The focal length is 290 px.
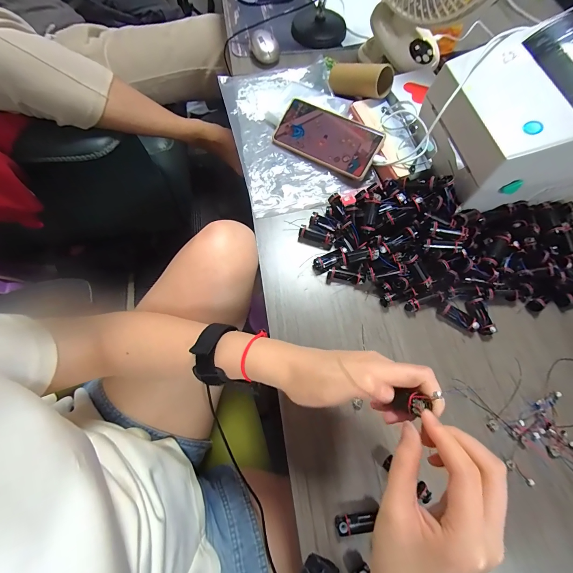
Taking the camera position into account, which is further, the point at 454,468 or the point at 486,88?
the point at 486,88

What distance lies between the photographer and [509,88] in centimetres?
33.8

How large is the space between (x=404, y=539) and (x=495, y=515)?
0.056m

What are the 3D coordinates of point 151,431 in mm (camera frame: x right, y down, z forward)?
(-188, 202, 407)

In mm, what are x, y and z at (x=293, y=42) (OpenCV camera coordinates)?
(14, -469, 560)

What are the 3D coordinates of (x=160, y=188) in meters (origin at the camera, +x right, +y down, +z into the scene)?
(-0.429, -0.332, 0.991)

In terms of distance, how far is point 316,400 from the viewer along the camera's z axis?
0.737 ft

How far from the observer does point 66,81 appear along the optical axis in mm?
595

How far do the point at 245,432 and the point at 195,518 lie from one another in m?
0.179

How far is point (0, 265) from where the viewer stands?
103.4 centimetres

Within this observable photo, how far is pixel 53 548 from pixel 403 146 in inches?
22.04

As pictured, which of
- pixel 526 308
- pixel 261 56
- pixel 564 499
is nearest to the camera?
pixel 564 499

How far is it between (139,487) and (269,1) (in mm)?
878

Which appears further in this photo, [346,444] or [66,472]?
[346,444]

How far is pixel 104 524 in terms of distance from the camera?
232 mm

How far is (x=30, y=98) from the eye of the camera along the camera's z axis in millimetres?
576

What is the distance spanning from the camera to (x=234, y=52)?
1.864 feet

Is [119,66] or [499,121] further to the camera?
[119,66]

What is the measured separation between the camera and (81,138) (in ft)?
2.174

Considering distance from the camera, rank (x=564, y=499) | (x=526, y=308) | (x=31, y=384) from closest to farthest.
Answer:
1. (x=31, y=384)
2. (x=564, y=499)
3. (x=526, y=308)

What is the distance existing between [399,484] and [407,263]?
239 millimetres

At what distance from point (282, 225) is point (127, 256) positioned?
1.034 metres

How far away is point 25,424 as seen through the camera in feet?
0.699
